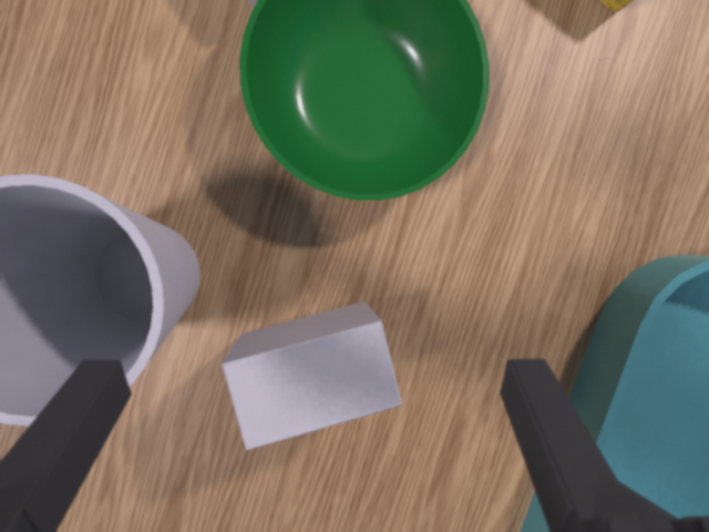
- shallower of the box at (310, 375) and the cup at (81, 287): the box
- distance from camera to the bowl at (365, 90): 9 inches
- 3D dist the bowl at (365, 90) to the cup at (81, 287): 7 inches
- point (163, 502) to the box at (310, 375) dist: 5 inches
